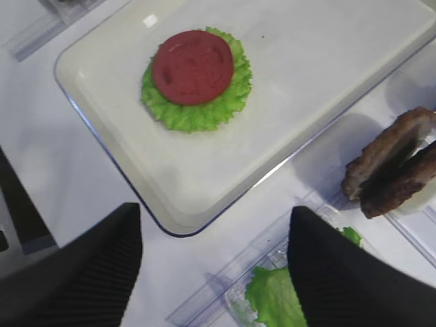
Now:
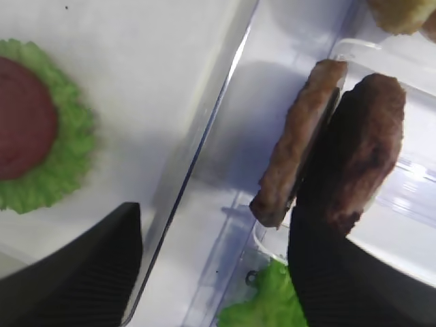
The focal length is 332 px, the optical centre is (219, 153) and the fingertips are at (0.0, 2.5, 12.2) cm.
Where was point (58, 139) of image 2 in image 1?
[221, 97]
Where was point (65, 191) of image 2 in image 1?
[206, 128]
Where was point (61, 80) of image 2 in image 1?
[244, 66]
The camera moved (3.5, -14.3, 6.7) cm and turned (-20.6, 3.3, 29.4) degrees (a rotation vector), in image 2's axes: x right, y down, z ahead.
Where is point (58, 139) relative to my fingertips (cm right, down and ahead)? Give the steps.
In image 1: (221, 97)
Lens distortion: small
Without the rotation = (221, 97) rotated by (20.6, -3.3, -29.4) degrees = (137, -22)
Shift in y = -22 - 139 = -161 px
Pixels from centre = -22 - 153 = -175 px
Depth = (focal length · move down - pixels from centre · move ahead) / shift = (332 · (-14.3) - (-175) · 6.7) / (-161) = (-4747.6 - (-1172.5)) / (-161) = -3575.1 / (-161) = 22.2 cm
Right of the camera = (x - centre x) · depth / focal length = (58 - 219) · 22.2 / 332 = -10.8 cm
Down from the camera = (y - centre y) · depth / focal length = (139 - 153) · 22.2 / 332 = -0.9 cm
From the fingertips = (right, down, depth) - fingertips = (-10.8, -0.9, 22.2) - (0.0, 2.5, 12.2) = (-10.8, -3.4, 10.0) cm
Between the fingers? no
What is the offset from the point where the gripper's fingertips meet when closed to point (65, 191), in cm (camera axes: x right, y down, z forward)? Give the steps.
In image 1: (206, 128)
Lens distortion: small
Without the rotation = (206, 128) rotated by (20.6, -3.3, -29.4) degrees = (142, 20)
Shift in y = 20 - 191 = -171 px
Pixels from centre = 20 - 153 = -133 px
Depth = (focal length · move down - pixels from centre · move ahead) / shift = (332 · (-14.3) - (-133) · 6.7) / (-171) = (-4747.6 - (-891.1)) / (-171) = -3856.5 / (-171) = 22.6 cm
Right of the camera = (x - centre x) · depth / focal length = (65 - 219) · 22.6 / 332 = -10.5 cm
Down from the camera = (y - centre y) · depth / focal length = (191 - 153) · 22.6 / 332 = 2.6 cm
From the fingertips = (right, down, depth) - fingertips = (-10.5, 2.6, 22.6) - (0.0, 2.5, 12.2) = (-10.5, 0.1, 10.4) cm
Between the fingers? no
